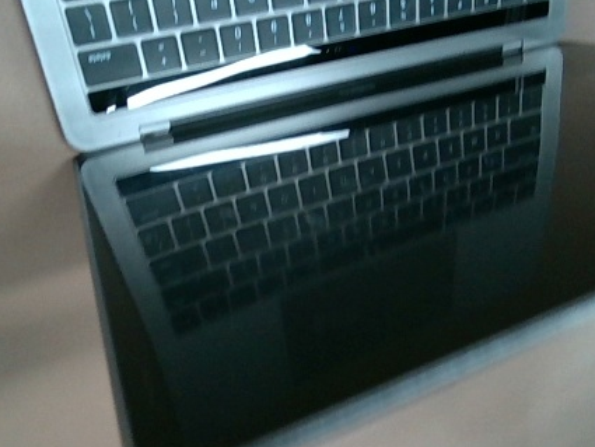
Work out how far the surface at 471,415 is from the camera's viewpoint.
The depth is 476 millimeters.

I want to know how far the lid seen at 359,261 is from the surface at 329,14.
My estimate is 167 millimeters.

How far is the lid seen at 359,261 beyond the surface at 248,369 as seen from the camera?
Estimated 36 millimeters.

